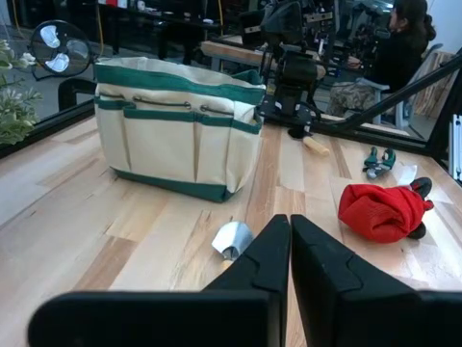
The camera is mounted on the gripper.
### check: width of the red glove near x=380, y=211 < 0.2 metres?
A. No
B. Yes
B.

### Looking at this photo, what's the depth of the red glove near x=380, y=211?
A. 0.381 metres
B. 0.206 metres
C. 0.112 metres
A.

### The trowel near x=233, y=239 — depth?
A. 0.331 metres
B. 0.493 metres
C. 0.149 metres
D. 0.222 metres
A.

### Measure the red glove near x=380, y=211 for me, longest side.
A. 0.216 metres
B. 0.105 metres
B.

